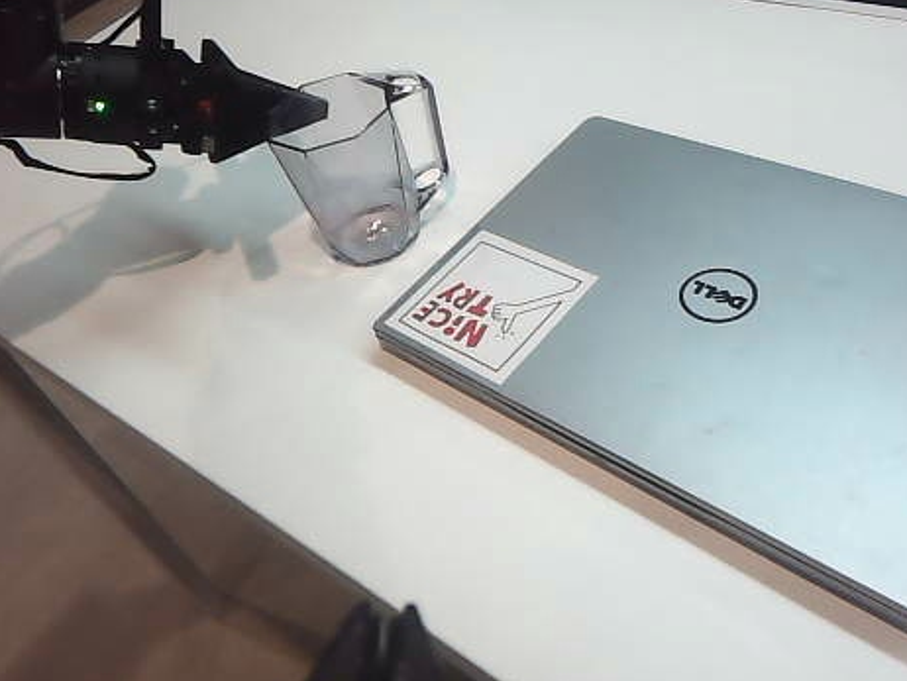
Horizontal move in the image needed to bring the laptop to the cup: left.
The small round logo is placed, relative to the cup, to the right in this shot.
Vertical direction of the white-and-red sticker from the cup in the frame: down
